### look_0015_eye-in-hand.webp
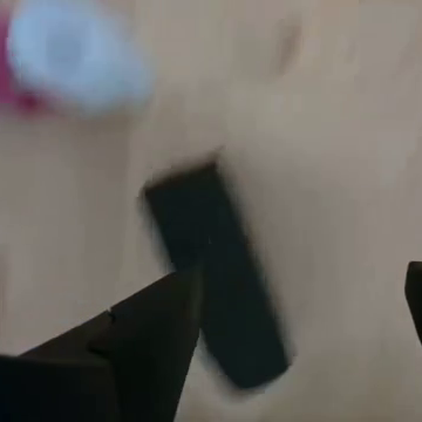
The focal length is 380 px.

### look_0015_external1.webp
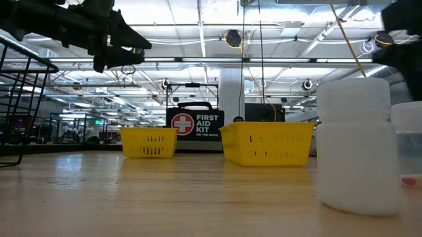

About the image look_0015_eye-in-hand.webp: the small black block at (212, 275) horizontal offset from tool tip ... Left: 1.5in.
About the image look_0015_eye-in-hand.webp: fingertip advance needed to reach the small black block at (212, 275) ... 2.6in.
